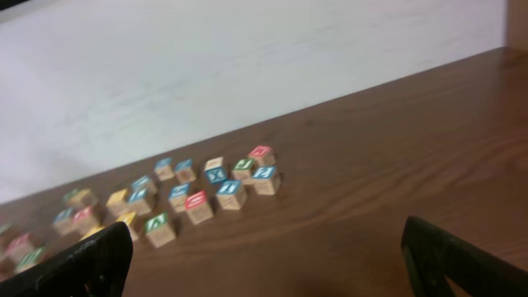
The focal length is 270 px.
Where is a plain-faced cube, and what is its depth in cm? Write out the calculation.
Position in the image: (232, 195)
Edge pixels: (216, 195), (246, 195)
Size in the image = 246 - 216 = 30 px
True size ≈ 4.2 cm
Distance from the camera = focal length * true size / size in the image = 270 * 4.2 / 30 = 37.8 cm
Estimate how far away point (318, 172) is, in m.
0.401
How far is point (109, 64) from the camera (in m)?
0.543
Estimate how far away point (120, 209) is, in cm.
45.9
